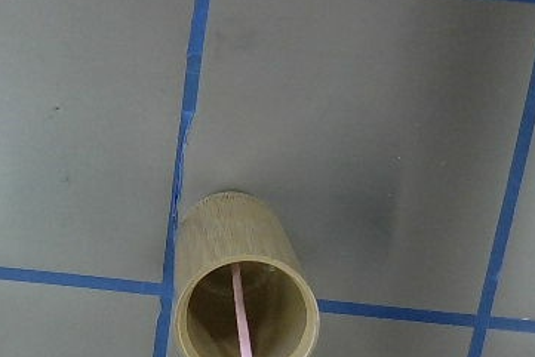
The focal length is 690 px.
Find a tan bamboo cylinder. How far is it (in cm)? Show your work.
Position in the image: (230, 230)
Edge pixels: (177, 289), (310, 289)
Apparent span = 310 - 177 = 133 px
Physical span ≈ 7.4 cm
Depth = focal length × physical span / apparent span = 690 × 7.4 / 133 = 38.4 cm
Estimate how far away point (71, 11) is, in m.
0.472
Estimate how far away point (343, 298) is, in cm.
51.4
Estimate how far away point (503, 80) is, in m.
0.475
